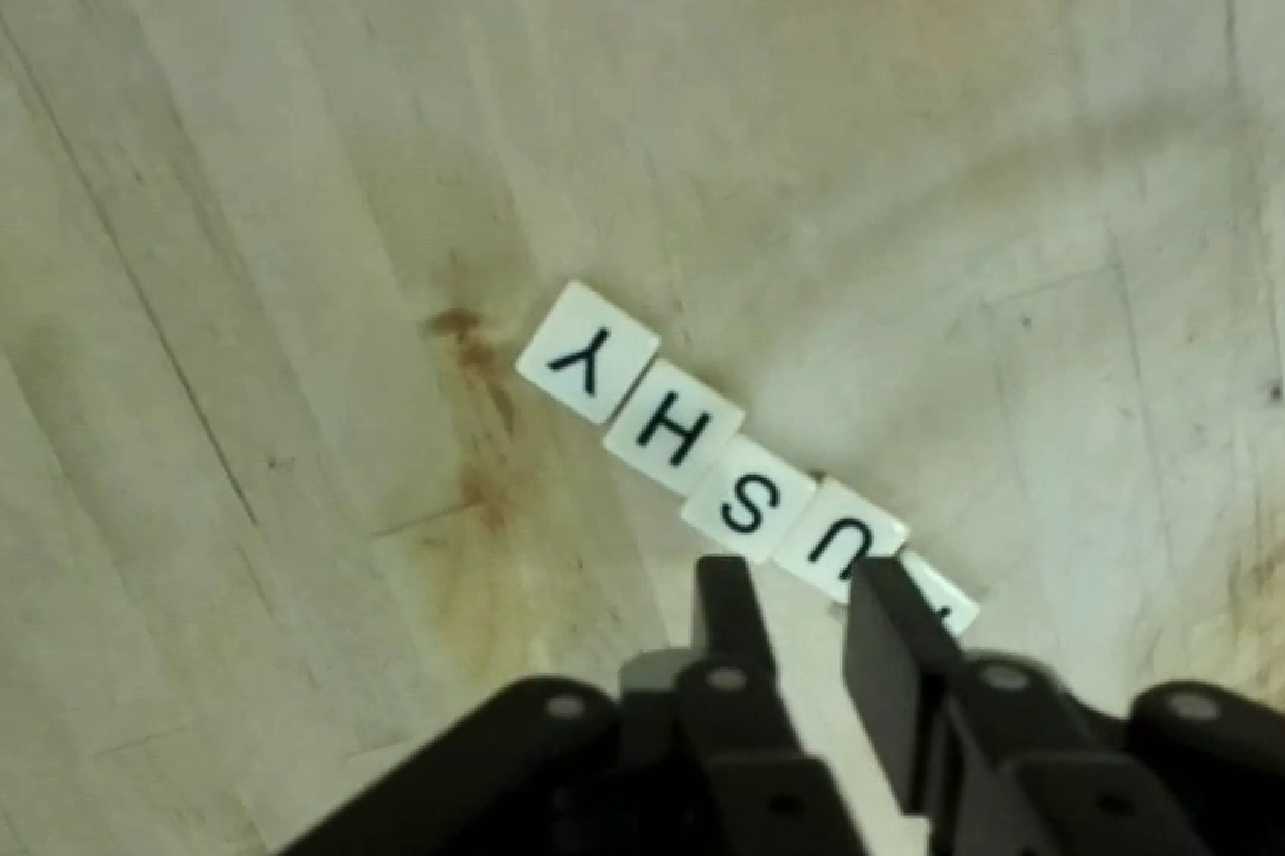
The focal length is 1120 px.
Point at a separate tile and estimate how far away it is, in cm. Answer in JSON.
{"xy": [675, 428], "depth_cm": 19.5}
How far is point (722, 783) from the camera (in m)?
0.099
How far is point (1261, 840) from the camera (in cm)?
11.2
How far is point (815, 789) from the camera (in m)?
0.099
